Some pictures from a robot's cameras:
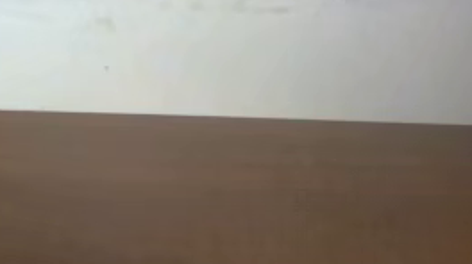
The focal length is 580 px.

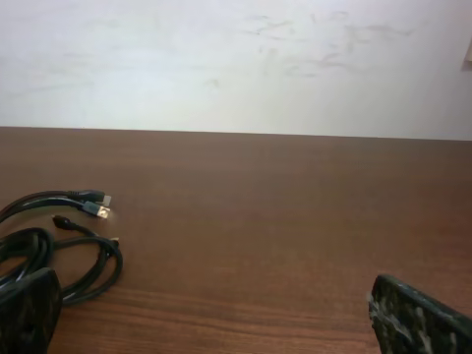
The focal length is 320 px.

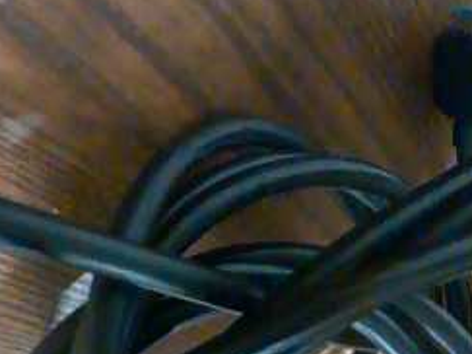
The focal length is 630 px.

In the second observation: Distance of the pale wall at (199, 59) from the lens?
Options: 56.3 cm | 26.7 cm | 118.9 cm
56.3 cm
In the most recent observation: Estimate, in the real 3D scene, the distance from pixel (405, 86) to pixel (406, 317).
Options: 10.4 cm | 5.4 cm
5.4 cm
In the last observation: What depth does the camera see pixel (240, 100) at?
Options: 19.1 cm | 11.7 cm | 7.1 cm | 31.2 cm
11.7 cm
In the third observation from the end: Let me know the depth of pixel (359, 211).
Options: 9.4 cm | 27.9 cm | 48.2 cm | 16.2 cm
48.2 cm
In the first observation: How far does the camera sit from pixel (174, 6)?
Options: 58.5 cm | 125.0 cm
58.5 cm
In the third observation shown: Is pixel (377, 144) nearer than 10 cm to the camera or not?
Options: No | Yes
No
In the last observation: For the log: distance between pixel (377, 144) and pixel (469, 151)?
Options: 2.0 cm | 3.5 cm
2.0 cm
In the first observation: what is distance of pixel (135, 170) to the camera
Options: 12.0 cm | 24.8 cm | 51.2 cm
51.2 cm
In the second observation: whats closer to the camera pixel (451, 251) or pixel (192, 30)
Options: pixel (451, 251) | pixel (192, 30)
pixel (451, 251)
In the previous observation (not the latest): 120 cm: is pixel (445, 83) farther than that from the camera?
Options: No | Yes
No
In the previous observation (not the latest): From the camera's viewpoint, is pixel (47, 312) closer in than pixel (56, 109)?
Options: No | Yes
Yes
